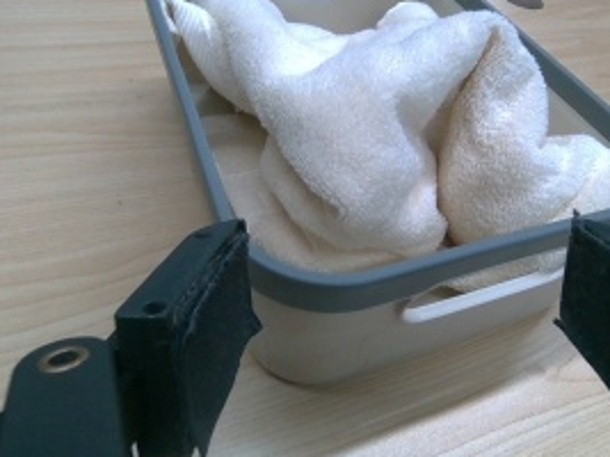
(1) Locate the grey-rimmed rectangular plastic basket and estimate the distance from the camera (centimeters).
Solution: (467, 257), 16 centimetres
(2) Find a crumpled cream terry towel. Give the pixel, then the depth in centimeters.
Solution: (384, 131), 19 centimetres
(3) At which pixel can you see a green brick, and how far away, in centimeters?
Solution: There isn't a green brick in this view.
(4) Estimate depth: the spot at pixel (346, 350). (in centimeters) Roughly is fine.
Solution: 19 centimetres
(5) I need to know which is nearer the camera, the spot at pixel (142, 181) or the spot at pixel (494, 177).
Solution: the spot at pixel (494, 177)
